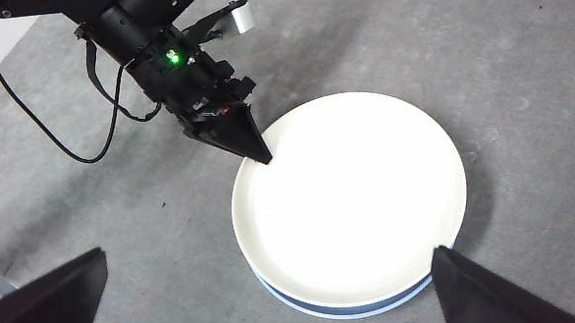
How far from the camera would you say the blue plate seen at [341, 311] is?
Estimated at 35.7 cm.
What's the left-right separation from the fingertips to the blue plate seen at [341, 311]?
Estimate: 5.8 cm right.
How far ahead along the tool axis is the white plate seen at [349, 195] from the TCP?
Still 26.3 cm.
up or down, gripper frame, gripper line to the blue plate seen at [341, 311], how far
17.5 cm down relative to the gripper axis.
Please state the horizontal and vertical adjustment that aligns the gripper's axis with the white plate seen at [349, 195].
Shift 7.4 cm right and 11.1 cm down.
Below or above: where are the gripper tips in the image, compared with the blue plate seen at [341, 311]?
In the image, the gripper tips are above the blue plate seen at [341, 311].
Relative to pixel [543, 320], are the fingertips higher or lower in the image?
In the image, the fingertips appear higher than pixel [543, 320].
